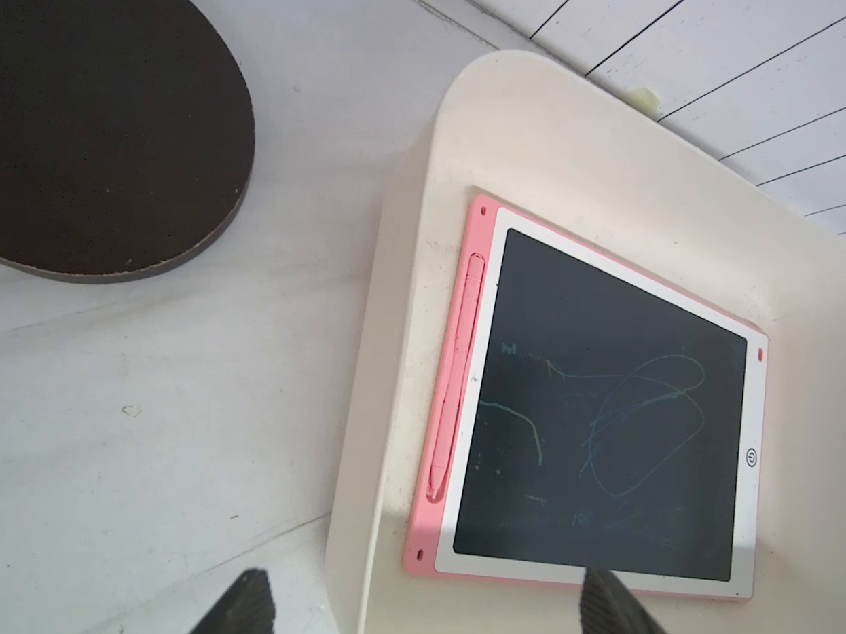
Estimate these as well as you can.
- For alignment with the writing tablet located at (591, 459), what lateral step should the arm take (centimeters)? Number only. Positive means left.
= -10.1
- left or right for the pink stylus located at (445, 432)
= right
- What's the approach-axis offset to the writing tablet located at (591, 459) from the fingertips (centimeters)? Number only.
= 14.0
- With 20 cm more along my pointing direction, would I still be short of the pink stylus located at (445, 432)? Yes or no?
= no
